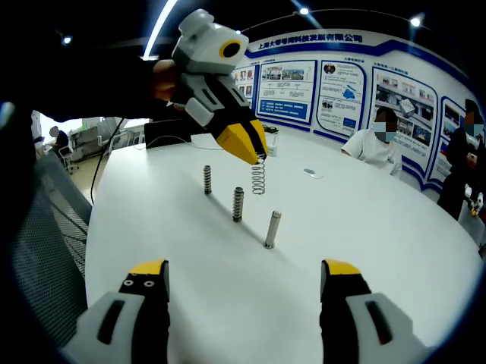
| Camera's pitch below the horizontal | 26° |
